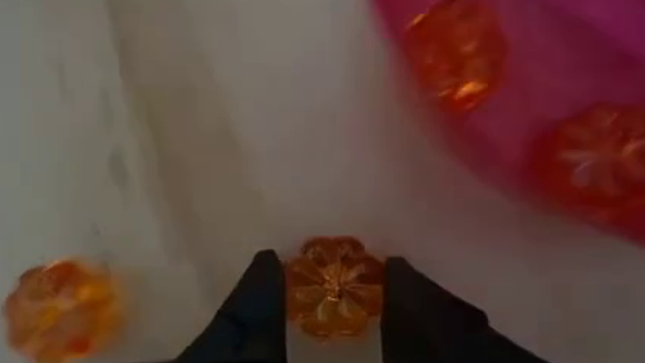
I'd like to know the distance between the pink bowl at x=622, y=208 and the small orange pumpkin bead at x=333, y=286.
A. 11.0 cm B. 18.1 cm C. 6.7 cm

C

How far away does the small orange pumpkin bead at x=333, y=286 sit from the point where this was shot?
A. 2.6 cm B. 10.8 cm C. 5.3 cm D. 1.3 cm

B

distance camera pixel x=374, y=171
A. 11.7 cm B. 3.3 cm C. 6.2 cm

A

For this image, determine the depth of pixel x=618, y=13.
A. 46.4 cm B. 5.8 cm C. 11.6 cm D. 23.3 cm

C

What distance separates pixel x=374, y=171 from pixel x=34, y=33?
A. 17.3 cm B. 32.2 cm C. 9.3 cm D. 5.0 cm

C

Find the distance between pixel x=70, y=0 and pixel x=174, y=136.
A. 9.7 cm B. 4.6 cm C. 2.1 cm D. 20.7 cm

B

How far does the camera sit from the pink bowl at x=622, y=208?
A. 20.4 cm B. 11.1 cm

B

